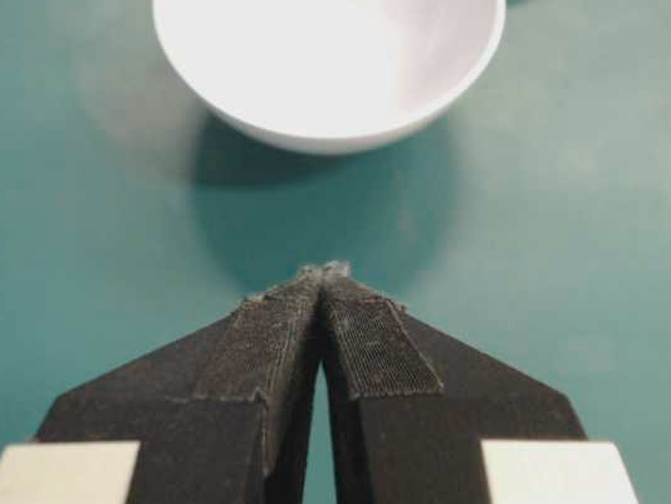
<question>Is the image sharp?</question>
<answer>No, it's rather soft and blurry.</answer>
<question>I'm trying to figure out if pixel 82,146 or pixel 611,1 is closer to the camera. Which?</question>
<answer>Pixel 82,146.</answer>
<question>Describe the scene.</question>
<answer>A white bowl, cut off by the top of the frame, is on a teal surface. Two dark gripper fingers with worn, ribbed tips reach up from the bottom and meet near the middle. Each finger has a pale patch near the lower corner of the photo.</answer>
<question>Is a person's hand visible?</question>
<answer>No, there's no hand in view.</answer>
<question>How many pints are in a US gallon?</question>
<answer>Eight pints.</answer>
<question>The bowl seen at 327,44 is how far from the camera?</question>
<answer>36.2 centimeters.</answer>
